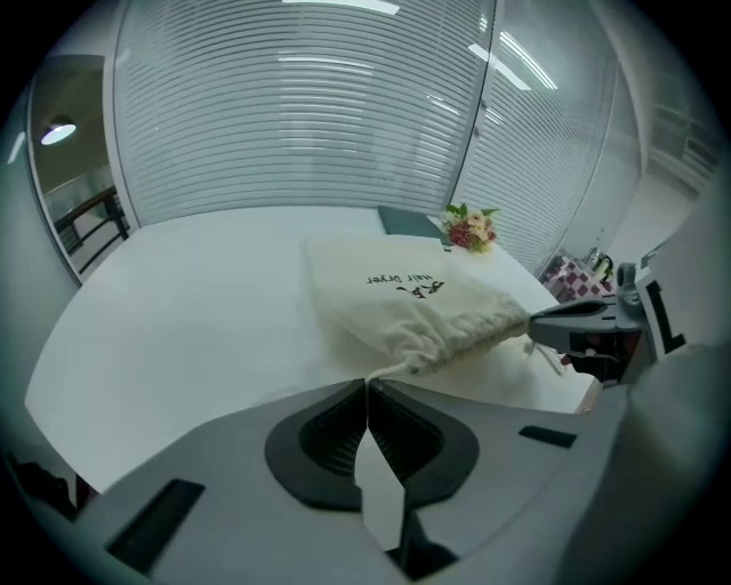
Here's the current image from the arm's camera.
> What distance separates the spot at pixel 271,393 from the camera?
about 12.3 centimeters
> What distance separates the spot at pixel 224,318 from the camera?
about 16.4 centimeters
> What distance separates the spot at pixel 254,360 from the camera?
about 14.0 centimeters
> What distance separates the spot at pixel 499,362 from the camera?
about 17.4 centimeters
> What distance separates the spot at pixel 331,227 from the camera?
about 35.7 centimeters
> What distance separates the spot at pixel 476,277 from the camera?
about 30.9 centimeters
